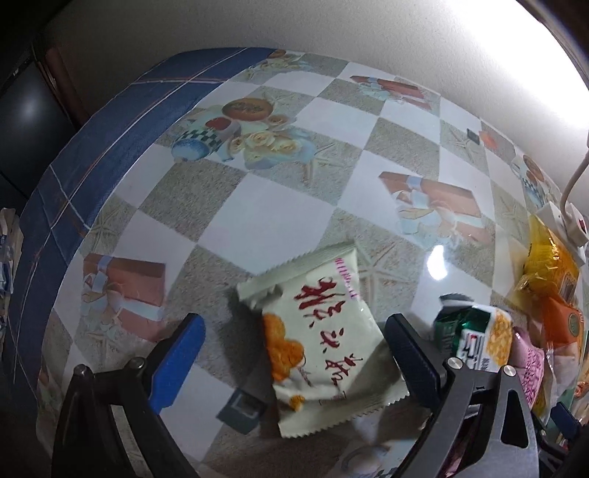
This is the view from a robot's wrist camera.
Q: Please report the distance between the lens and the spot at 366,158. Use mm. Leave out the unit.
A: 153
Q: The spot at 347,155 — depth, in mm? Leave out the unit.
A: 154
Q: Estimate how far from the lens the spot at 182,364 is. Use mm. Leave out the unit.
A: 81
Q: Which object, the spot at 351,302 or the spot at 255,255, has more distance to the camera?
A: spot at 255,255
